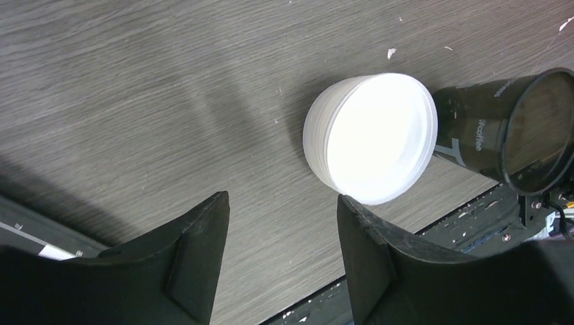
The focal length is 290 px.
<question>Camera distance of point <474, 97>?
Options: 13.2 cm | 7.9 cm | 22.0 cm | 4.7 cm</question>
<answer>22.0 cm</answer>
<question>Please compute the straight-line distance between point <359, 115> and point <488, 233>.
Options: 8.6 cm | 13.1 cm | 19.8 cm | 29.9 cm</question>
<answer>29.9 cm</answer>
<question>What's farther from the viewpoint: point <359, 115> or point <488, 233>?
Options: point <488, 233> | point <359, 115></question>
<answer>point <488, 233></answer>
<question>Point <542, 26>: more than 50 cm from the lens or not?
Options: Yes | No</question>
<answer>No</answer>
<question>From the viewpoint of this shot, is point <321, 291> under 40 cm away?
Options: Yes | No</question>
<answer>Yes</answer>
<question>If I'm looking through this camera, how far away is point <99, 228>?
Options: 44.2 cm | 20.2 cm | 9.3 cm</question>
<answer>20.2 cm</answer>
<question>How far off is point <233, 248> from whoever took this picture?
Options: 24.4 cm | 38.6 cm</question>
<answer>24.4 cm</answer>
